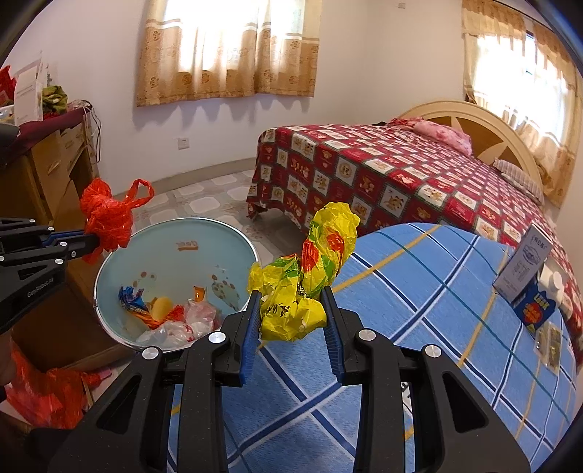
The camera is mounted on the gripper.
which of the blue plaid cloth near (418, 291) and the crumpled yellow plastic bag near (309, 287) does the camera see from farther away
The blue plaid cloth.
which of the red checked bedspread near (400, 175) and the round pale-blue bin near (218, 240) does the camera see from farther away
The red checked bedspread.
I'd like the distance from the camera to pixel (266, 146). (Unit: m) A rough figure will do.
1.01 metres.
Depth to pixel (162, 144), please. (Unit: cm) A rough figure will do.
134 centimetres.
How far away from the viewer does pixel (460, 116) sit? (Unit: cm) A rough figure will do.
156 centimetres.
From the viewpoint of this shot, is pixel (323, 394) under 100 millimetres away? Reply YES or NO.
NO.
